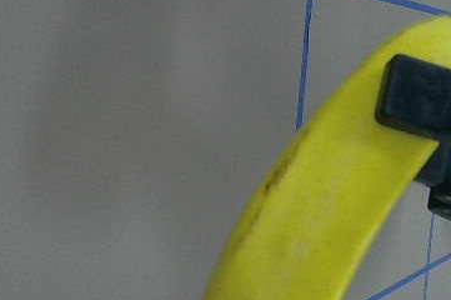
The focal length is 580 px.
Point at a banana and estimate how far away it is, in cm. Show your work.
Position in the image: (312, 219)
Edges: (269, 171), (379, 228)
Span in the image = √((379 − 269)² + (228 − 171)²) = 124 px
True span ≈ 4.3 cm
Depth = focal length × true span / span in the image = 580 × 4.3 / 124 = 20.1 cm
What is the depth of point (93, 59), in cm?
40.4
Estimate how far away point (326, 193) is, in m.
0.205
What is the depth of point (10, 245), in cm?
36.9
